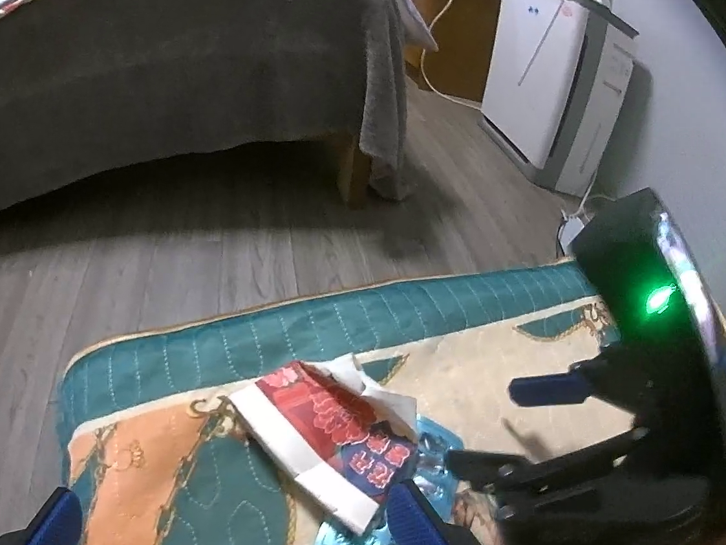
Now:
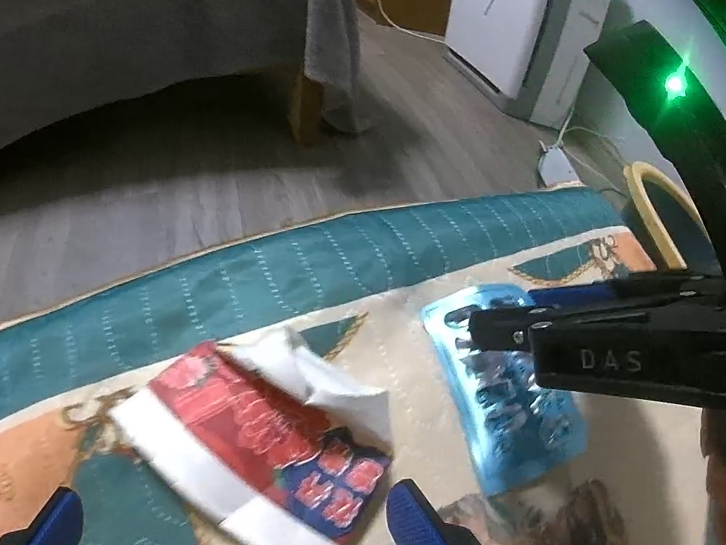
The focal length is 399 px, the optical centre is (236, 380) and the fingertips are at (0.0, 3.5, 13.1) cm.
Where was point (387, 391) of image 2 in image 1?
[417, 399]
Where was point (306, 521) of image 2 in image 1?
[354, 484]
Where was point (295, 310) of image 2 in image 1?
[359, 348]
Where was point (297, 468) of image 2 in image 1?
[351, 446]
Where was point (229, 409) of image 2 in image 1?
[310, 402]
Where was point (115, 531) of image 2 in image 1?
[223, 495]
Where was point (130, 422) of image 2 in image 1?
[249, 412]
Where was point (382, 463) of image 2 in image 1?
[409, 448]
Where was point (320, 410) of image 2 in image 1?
[370, 405]
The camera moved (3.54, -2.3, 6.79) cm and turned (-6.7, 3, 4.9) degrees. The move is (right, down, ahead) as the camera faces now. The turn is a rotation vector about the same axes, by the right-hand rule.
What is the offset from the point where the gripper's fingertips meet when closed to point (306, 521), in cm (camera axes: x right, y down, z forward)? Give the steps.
In image 1: (354, 484)
Lens distortion: small
Without the rotation = (354, 484) rotated by (6.7, -3, -4.9) degrees = (335, 425)
Disparity in y = 425 - 521 = -96 px
Pixels from centre = 425 - 380 = 45 px
Depth = (focal length * move down - pixels from centre * move ahead) / disparity = (399 * (-2.3) - 45 * 6.79) / (-96) = (-917.7 - 305.55) / (-96) = -1223.25 / (-96) = 12.7 cm
Right of the camera ≈ 2.4 cm
Down from the camera ≈ 4.7 cm
From the fingertips = (right, down, depth) - fingertips = (2.4, 4.7, 12.7) - (0.0, 3.5, 13.1) = (2.4, 1.2, -0.4) cm
Would the fingertips close on that exact spot? maybe
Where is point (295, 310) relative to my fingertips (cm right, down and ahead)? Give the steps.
In image 1: (359, 348)
Lens distortion: too large to triangulate
Estimated depth ≈ 17.3 cm
Right of the camera = (x - centre x) * depth / focal length = (295 - 236) * 17.3 / 399 = 2.6 cm
Down from the camera = (y - centre y) * depth / focal length = (310 - 380) * 17.3 / 399 = -3.0 cm
From the fingertips = (right, down, depth) - fingertips = (2.6, -3.0, 17.3) - (0.0, 3.5, 13.1) = (2.6, -6.5, 4.2) cm
Would the fingertips close on that exact spot? no
